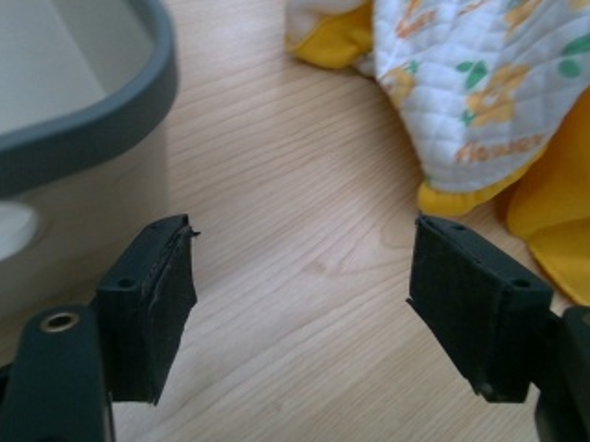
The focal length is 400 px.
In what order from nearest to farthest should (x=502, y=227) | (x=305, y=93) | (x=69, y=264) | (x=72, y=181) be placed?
(x=72, y=181) < (x=69, y=264) < (x=502, y=227) < (x=305, y=93)

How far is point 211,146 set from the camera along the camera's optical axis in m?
0.20

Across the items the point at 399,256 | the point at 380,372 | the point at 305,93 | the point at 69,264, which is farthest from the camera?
the point at 305,93

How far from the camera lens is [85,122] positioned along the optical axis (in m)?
0.08

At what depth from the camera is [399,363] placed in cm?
16.1

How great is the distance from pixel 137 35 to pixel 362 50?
0.474 feet

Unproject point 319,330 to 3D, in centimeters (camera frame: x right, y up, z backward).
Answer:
(1.0, -4.4, -16.2)

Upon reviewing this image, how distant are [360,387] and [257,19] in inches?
8.97

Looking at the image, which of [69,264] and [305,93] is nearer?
[69,264]

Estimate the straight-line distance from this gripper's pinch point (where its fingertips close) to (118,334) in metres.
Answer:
0.06

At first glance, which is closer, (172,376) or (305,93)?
(172,376)

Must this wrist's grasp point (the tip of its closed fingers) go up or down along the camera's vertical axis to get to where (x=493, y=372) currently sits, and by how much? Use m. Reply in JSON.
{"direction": "down", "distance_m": 0.022}

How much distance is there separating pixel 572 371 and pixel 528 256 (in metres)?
0.15

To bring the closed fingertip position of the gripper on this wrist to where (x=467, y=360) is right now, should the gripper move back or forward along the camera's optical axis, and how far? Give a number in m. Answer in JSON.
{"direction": "back", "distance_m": 0.030}

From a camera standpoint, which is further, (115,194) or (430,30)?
(430,30)

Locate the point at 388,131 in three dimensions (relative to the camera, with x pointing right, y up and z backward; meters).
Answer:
(0.051, 0.050, -0.227)

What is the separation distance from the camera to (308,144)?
0.692 ft

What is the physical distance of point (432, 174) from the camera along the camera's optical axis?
17.9cm

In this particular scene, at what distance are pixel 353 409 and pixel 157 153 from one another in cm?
11.4

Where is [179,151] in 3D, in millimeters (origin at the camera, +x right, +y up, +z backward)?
(-57, 34, -193)

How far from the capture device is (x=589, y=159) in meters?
0.17

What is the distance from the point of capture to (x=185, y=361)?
0.476ft

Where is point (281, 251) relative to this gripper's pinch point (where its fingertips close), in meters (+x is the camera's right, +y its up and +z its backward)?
(-0.007, -0.007, -0.063)

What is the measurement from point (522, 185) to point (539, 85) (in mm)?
56

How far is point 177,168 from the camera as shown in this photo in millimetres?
188

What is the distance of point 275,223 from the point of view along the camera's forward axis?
18.3 cm

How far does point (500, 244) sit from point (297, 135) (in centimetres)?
11.4
